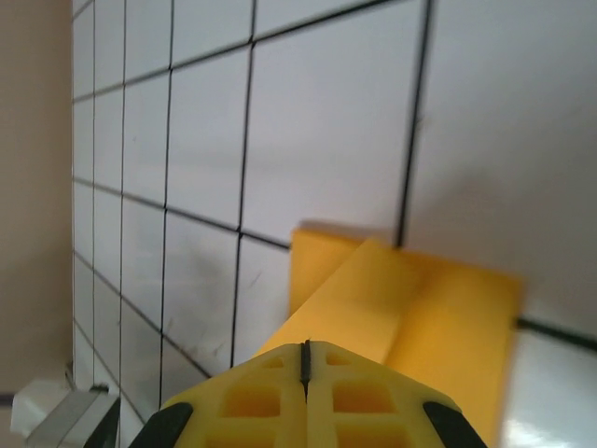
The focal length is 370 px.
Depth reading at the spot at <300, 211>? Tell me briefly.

About 16.8 cm.

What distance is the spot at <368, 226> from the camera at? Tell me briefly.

14.1 cm.

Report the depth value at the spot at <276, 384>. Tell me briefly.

7.0 cm from the camera.

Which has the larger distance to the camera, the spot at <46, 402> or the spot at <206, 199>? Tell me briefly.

The spot at <206, 199> is farther.

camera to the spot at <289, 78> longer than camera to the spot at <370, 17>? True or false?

True.

